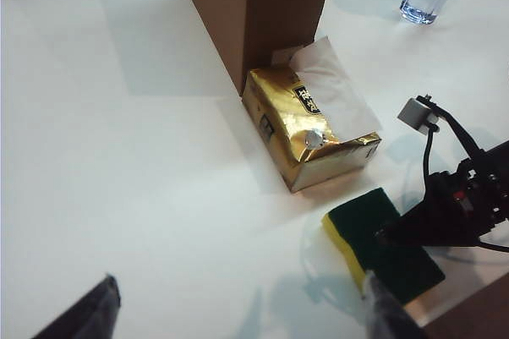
With the camera turning rightward, would whatever is at the centre of the current view leave the shot later or earlier than the sponge?
(A) later
(B) earlier
(B)

When the sponge is dragged toward the photo's centre, which side of it leads, right or left?
(A) right
(B) left
(B)

Which of the tissue pack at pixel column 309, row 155 or the sponge leaves more empty space between itself and the bottom of the image?
(A) the sponge
(B) the tissue pack
(B)

Suppose a haze effect is added that grows stronger toward the top of the picture; which of the sponge or the tissue pack looks hazier?
(A) the tissue pack
(B) the sponge
(A)

